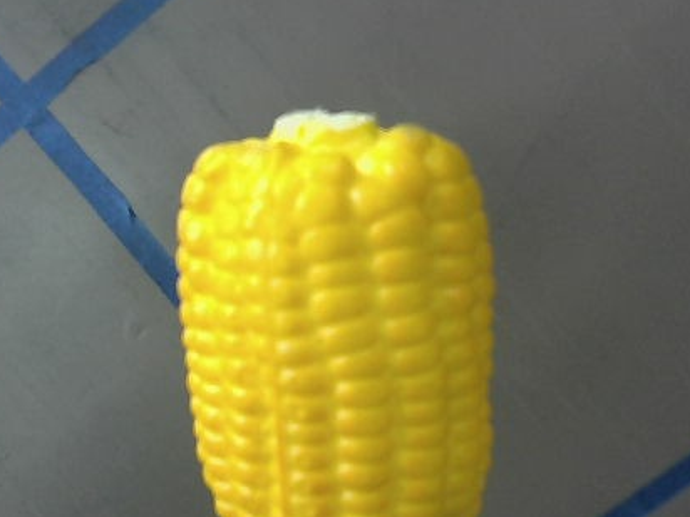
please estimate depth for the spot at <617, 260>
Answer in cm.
26.3 cm
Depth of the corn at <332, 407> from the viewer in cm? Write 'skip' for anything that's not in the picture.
11.0 cm
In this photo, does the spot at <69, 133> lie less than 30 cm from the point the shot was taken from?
yes
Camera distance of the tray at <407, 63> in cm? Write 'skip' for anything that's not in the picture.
skip
